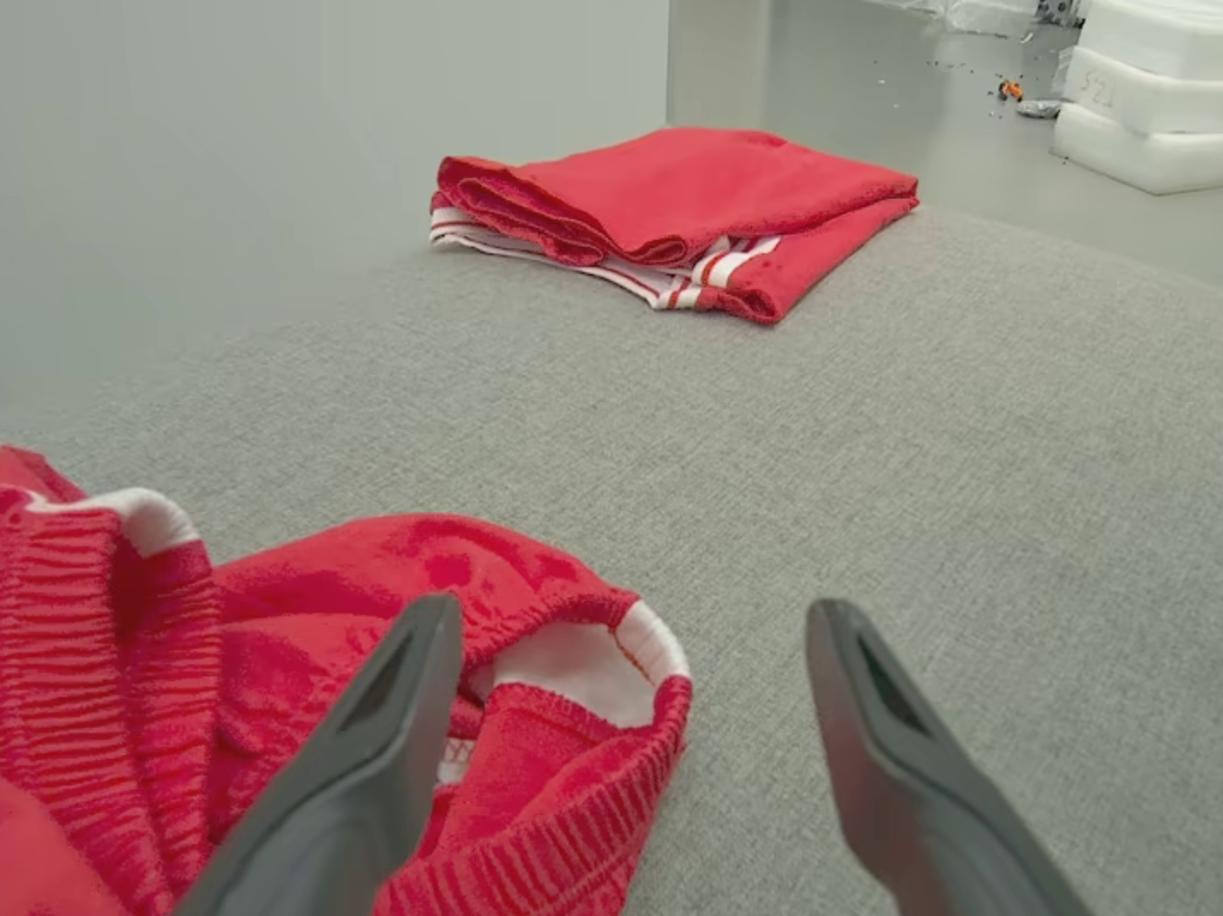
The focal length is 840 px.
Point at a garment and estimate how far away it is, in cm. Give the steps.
Position in the image: (704, 216)
Edge pixels: (436, 183), (866, 242)
Size in the image = √((866 − 436)² + (242 − 183)²) = 434 px
Real size ≈ 21.8 cm
Distance from the camera = focal length × real size / size in the image = 840 × 21.8 / 434 = 42.2 cm
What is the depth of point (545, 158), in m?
0.913
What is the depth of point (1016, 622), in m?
0.231
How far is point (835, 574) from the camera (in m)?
0.238
